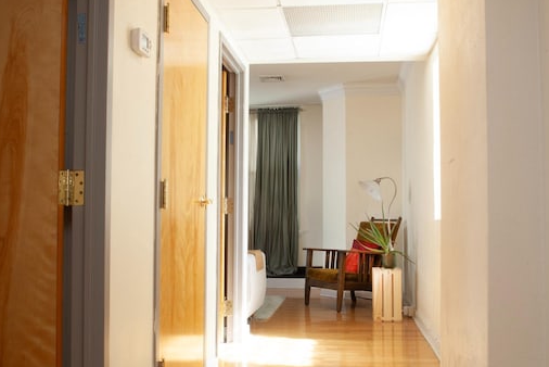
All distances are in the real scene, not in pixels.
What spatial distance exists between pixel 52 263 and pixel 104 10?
0.86m

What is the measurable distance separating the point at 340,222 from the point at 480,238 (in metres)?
5.01

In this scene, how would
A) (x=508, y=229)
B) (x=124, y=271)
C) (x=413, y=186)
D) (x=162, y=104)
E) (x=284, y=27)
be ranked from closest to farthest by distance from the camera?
(x=508, y=229)
(x=124, y=271)
(x=162, y=104)
(x=284, y=27)
(x=413, y=186)

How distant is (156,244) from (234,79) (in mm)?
2163

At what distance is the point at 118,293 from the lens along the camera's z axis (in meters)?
1.93

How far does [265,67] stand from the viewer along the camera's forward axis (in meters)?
5.83

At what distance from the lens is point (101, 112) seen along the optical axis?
71.8 inches

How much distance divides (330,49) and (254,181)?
3732 millimetres

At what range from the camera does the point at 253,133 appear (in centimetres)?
783

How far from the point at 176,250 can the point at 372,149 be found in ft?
14.4

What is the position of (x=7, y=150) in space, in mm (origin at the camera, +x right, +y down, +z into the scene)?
(-886, -109, 1811)

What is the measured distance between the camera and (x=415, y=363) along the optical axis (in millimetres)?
3516

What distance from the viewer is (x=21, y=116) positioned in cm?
181

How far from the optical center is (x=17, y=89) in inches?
71.4

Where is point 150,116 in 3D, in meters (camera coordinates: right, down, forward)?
(-0.51, -0.27, 2.27)

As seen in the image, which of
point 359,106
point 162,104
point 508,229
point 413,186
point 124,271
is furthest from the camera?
point 359,106

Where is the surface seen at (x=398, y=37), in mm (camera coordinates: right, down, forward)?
(872, -1024, 3902)

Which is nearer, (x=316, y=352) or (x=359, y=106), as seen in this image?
(x=316, y=352)

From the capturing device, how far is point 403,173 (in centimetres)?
642

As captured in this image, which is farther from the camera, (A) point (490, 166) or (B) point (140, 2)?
(B) point (140, 2)

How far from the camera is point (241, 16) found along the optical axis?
346cm

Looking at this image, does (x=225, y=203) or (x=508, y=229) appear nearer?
(x=508, y=229)

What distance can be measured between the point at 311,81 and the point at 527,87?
495cm
